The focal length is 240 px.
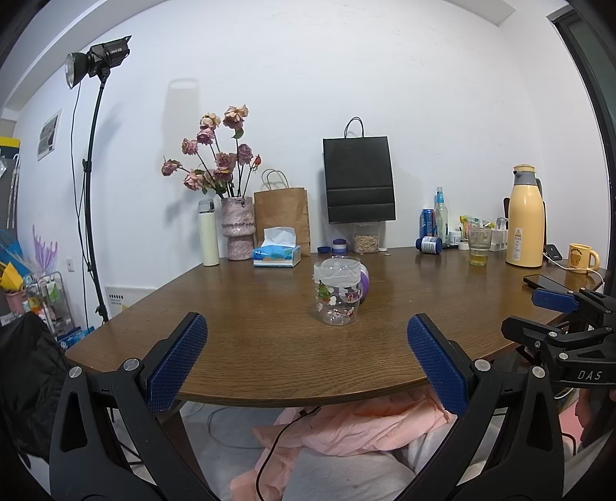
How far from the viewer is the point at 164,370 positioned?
6.5cm

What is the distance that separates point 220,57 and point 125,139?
25.22 inches

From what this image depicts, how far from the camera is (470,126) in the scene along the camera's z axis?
35.90 inches

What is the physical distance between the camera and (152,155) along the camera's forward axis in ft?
2.960

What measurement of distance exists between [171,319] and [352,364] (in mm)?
312

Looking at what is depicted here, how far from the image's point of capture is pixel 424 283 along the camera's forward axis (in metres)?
0.487

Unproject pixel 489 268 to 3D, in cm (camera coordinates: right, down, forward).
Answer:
(53.7, 6.7, 53.9)

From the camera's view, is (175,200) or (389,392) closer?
(389,392)

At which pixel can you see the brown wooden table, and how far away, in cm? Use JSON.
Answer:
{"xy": [270, 339], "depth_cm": 30.6}

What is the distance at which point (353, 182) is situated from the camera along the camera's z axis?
82.6 centimetres

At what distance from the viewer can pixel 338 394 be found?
194mm

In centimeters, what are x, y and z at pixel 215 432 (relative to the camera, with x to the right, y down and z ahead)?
(-39.7, 82.5, 74.4)

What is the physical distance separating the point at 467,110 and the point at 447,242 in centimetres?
74.9

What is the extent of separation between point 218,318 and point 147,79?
133.0 cm

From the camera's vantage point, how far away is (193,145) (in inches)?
29.24

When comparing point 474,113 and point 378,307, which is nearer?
point 378,307

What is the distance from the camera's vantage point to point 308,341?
0.300 m

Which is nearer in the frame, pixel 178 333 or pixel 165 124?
pixel 178 333

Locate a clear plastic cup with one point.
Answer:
[338,291]

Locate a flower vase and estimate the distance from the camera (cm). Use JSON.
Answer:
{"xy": [239, 227], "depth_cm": 84.3}
